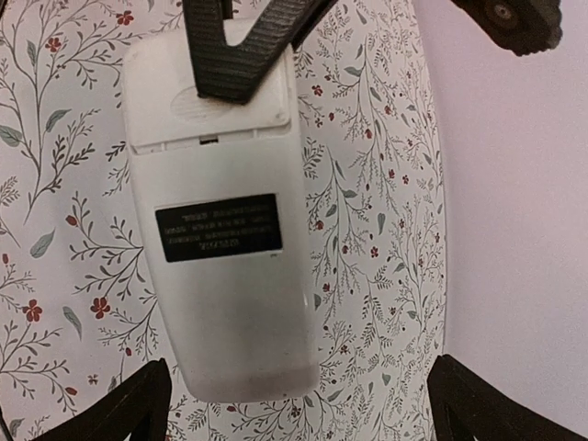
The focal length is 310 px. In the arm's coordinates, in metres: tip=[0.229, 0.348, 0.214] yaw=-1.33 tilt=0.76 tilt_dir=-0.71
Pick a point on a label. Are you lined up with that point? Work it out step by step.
Label: pixel (242, 225)
Spot straight below the gripper: (276, 366)
Gap right in the image: about -0.013 m
Gap up in the image: about 0.052 m
Image right, in the arm's axes = (cos(yaw), sin(yaw)) = (cos(-1.33), sin(-1.33)) = (0.238, -0.971)
Image up, in the arm's axes = (-sin(yaw), cos(yaw)) = (0.971, 0.238)
Move = gap right * image right + gap up * image up = -0.013 * (0.238, -0.971) + 0.052 * (0.971, 0.238) = (0.047, 0.025) m
New position = tip + move = (0.229, 0.348) + (0.047, 0.025) = (0.276, 0.373) m
Distance to move = sqrt(0.047^2 + 0.025^2) = 0.053 m
Lined up (within 0.02 m)? 0.053 >= 0.02, so no
